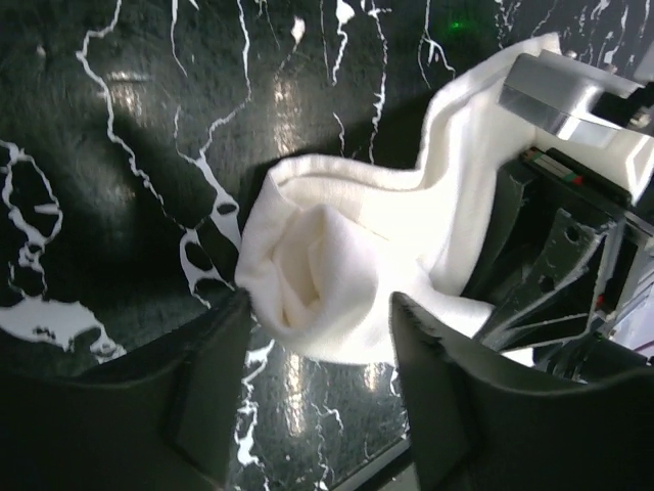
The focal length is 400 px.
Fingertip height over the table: 2.7 cm
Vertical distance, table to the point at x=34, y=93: 0.0 cm
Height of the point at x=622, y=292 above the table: 8.2 cm
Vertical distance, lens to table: 12.8 cm
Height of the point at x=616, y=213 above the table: 7.5 cm
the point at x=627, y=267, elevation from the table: 8.3 cm
